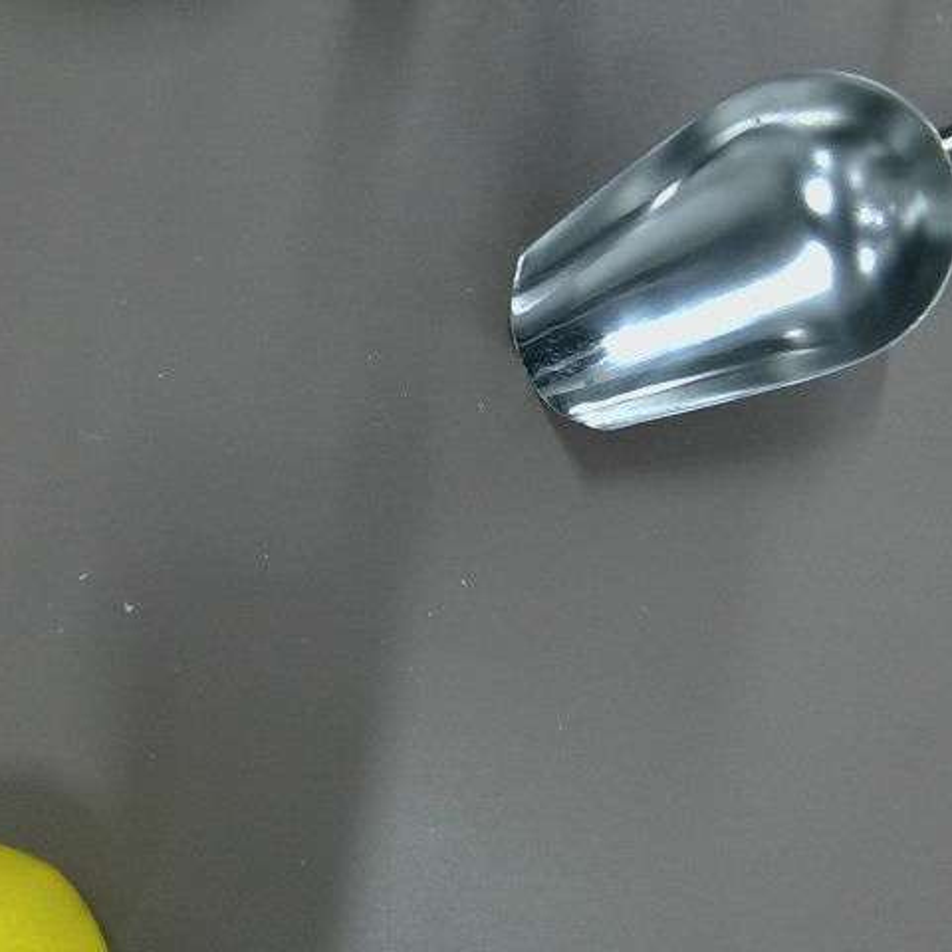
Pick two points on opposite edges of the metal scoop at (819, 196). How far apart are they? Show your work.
Actual size ≈ 9.8 cm
Opposite edges: (787, 78), (864, 357)
Size in the image = √((864 - 787)² + (357 - 78)²) = 289 px
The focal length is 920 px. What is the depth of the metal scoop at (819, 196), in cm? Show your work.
Distance from the camera = focal length · actual size / size in the image = 920 · 9.8 / 289 = 31.2 cm
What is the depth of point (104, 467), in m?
0.330
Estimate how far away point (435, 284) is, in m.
0.337
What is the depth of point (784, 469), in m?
0.336
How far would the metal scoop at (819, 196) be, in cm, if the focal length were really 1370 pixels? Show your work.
Distance from the camera = focal length · actual size / size in the image = 1370 · 9.8 / 289 = 46.5 cm
